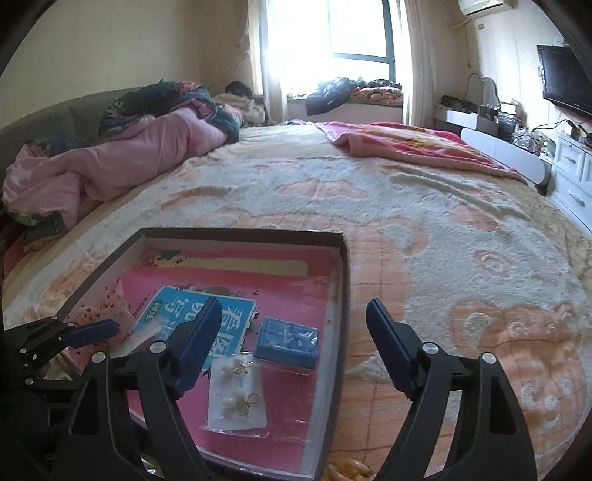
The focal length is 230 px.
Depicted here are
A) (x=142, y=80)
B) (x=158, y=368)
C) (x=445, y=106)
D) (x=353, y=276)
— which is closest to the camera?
(x=158, y=368)

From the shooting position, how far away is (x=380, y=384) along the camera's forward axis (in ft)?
0.454

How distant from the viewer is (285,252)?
0.867 feet

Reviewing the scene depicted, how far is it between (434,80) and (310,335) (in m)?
3.040

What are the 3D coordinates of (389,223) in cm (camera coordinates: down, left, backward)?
(-3.0, -14.6, -32.5)

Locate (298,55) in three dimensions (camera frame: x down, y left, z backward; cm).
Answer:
(-258.0, -7.6, -232.5)

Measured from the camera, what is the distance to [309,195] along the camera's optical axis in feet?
1.366

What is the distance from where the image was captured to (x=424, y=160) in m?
0.571

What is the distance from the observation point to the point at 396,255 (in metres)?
0.262

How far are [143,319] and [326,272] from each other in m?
0.208

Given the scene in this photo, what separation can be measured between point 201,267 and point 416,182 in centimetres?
46.9

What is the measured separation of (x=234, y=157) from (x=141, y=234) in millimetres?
539

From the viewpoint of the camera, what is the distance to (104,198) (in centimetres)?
53.2

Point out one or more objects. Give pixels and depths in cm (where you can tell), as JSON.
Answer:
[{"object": "bed", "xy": [444, 229], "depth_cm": 29.8}, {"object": "shallow box", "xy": [342, 296]}]

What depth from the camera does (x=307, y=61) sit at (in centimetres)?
237.1

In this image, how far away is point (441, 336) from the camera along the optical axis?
16.0 centimetres

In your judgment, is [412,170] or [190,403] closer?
[190,403]

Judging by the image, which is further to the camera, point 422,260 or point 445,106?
point 445,106
